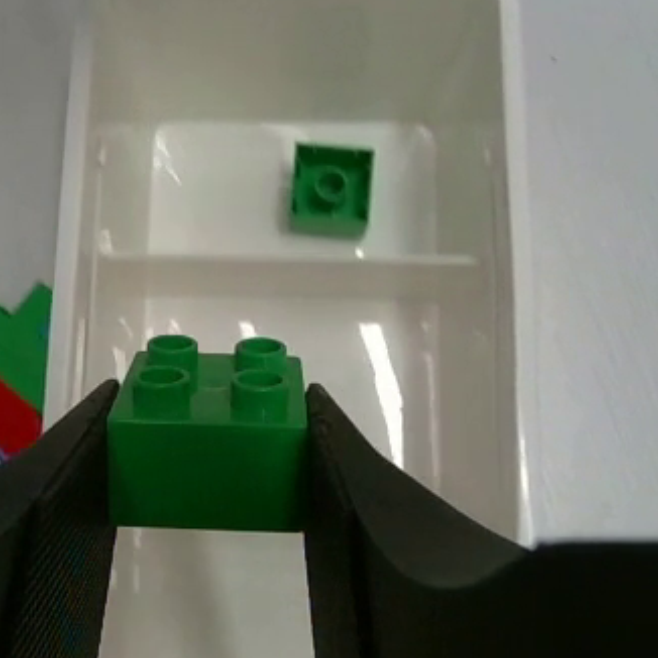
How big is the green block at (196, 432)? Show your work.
Actual size ≈ 3.1 cm
Endpoints: (107, 430), (305, 435)
Apparent size = √((305 − 107)² + (435 − 430)²) = 198 px
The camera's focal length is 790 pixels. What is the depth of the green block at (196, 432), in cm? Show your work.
Depth = focal length × actual size / apparent size = 790 × 3.1 / 198 = 12.4 cm
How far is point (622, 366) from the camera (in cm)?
32.0
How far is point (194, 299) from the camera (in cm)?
33.1
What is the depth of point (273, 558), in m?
0.312
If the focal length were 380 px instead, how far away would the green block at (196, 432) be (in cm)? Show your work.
Depth = focal length × actual size / apparent size = 380 × 3.1 / 198 = 5.9 cm
